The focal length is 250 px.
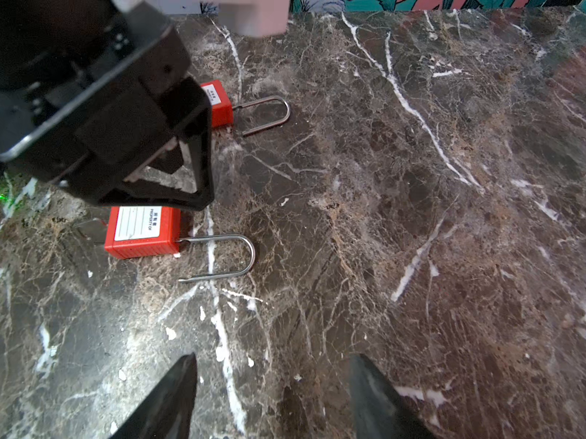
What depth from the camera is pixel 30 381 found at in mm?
138

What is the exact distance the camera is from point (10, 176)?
198 millimetres

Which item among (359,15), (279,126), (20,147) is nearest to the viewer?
(20,147)

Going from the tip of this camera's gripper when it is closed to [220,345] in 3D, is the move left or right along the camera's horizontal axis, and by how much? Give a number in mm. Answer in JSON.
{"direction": "left", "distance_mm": 39}

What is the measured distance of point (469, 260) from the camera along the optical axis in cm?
20.6

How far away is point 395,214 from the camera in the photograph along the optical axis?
8.60 inches

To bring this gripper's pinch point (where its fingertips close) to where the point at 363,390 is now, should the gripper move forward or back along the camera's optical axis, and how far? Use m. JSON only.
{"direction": "back", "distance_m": 0.018}

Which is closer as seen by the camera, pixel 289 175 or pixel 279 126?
pixel 289 175

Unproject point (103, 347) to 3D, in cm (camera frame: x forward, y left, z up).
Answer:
(15.1, 12.5, -7.9)

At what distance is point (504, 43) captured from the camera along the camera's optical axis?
35.1 centimetres

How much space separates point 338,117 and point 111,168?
22.6cm

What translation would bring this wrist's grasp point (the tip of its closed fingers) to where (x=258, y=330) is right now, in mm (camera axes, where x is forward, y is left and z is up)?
(74, 14, -18)

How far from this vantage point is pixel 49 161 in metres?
0.07

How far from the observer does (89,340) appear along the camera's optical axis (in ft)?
0.50

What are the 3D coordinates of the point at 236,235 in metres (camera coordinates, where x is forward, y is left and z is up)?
(0.194, 0.046, -0.012)

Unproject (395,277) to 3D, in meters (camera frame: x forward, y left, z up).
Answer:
(0.194, -0.076, -0.041)

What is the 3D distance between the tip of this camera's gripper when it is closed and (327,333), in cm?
8.7

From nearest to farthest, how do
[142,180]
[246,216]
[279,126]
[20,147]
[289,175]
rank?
[20,147], [142,180], [246,216], [289,175], [279,126]

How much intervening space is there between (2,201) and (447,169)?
39.3cm

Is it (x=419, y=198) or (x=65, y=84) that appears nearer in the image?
(x=65, y=84)

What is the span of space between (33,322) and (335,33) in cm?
41.5

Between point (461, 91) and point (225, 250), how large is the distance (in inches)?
12.10

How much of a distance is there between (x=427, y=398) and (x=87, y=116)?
0.22 metres

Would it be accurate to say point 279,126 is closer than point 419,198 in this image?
No

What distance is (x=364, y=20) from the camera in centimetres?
35.4

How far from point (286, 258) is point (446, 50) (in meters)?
0.33

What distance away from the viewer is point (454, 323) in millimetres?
183
